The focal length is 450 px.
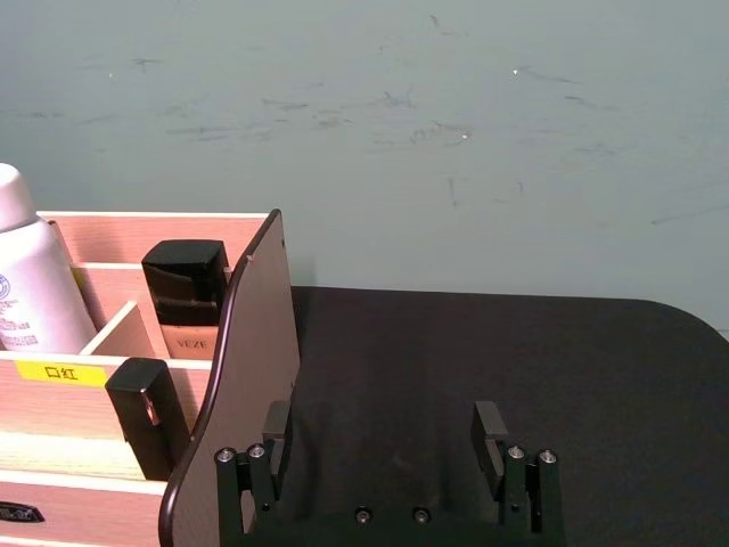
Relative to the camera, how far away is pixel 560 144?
38.6 centimetres

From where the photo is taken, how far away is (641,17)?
0.333 m

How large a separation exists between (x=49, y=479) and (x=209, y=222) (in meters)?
0.172

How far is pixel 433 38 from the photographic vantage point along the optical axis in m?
0.356

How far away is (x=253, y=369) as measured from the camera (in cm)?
25.7

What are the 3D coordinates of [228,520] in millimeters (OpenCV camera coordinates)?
(-36, 66, 120)

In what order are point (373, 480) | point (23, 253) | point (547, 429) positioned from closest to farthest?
point (23, 253) < point (373, 480) < point (547, 429)

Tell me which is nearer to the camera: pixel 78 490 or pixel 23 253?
pixel 78 490

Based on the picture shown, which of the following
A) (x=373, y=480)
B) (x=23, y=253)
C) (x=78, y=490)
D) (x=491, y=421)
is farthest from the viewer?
(x=373, y=480)

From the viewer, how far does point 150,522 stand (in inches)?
7.47

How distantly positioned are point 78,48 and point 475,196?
0.379 m

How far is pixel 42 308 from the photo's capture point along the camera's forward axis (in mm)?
241

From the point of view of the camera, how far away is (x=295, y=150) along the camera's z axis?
41.6cm

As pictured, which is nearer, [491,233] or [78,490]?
[78,490]

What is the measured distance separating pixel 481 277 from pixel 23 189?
0.380 m

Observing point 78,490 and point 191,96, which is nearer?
point 78,490

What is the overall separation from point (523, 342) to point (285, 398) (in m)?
0.208

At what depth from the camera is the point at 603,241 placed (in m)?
0.426

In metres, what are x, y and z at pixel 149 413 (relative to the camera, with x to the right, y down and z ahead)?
(-0.090, 0.060, 0.190)

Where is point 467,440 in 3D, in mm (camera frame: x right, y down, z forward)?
(72, 114, 305)

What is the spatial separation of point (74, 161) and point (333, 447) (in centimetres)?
38.3

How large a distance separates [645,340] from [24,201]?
459 mm

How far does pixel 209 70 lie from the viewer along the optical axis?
0.389m
